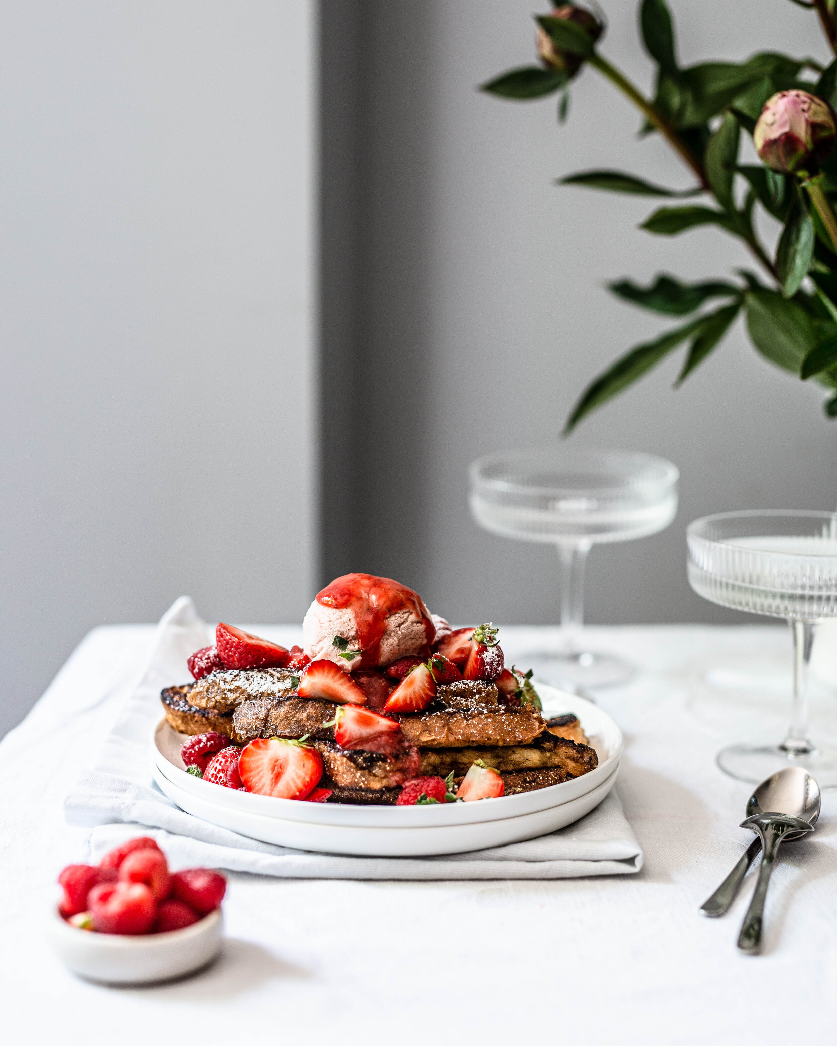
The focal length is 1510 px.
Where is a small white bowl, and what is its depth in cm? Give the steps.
Location: (136, 952)
Edges: (59, 954), (220, 948)
Apparent size = √((220 − 59)² + (954 − 948)²) = 161 px
Actual size ≈ 6.1 cm
Distance from the camera = focal length × actual size / apparent size = 1510 × 6.1 / 161 = 57.2 cm
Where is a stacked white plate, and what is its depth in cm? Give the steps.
Location: (398, 818)
Edges: (180, 805), (607, 793)
Apparent size = √((607 − 180)² + (805 − 793)²) = 427 px
Actual size ≈ 19.0 cm
Distance from the camera = focal length × actual size / apparent size = 1510 × 19.0 / 427 = 67.2 cm
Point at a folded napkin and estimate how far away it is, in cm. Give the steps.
Location: (219, 847)
Edges: (97, 759), (637, 868)
Apparent size = √((637 − 97)² + (868 − 759)²) = 551 px
Actual size ≈ 24.9 cm
Distance from the camera = focal length × actual size / apparent size = 1510 × 24.9 / 551 = 68.2 cm
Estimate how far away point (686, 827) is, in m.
0.729
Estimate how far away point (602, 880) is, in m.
0.672
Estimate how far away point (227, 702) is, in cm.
73.3
